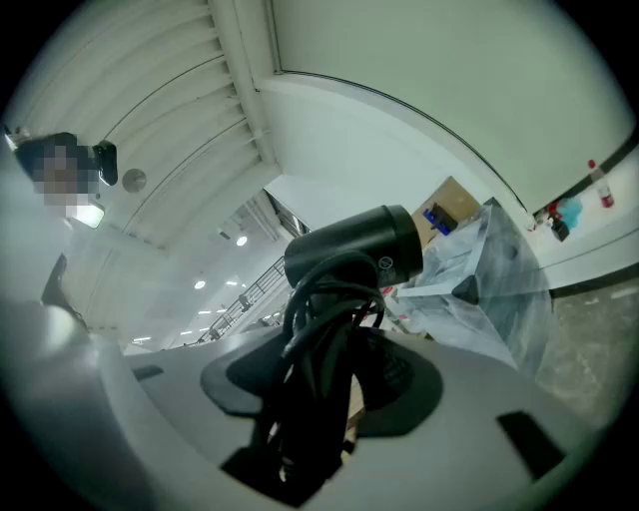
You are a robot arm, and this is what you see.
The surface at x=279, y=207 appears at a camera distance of 516 centimetres.
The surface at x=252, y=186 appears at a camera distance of 176 centimetres.
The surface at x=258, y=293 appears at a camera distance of 619 centimetres.
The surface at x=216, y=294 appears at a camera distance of 540 centimetres.
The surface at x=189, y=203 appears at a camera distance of 140 centimetres.
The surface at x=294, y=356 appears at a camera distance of 8 centimetres.
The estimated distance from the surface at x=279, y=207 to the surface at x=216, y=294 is 440 centimetres.
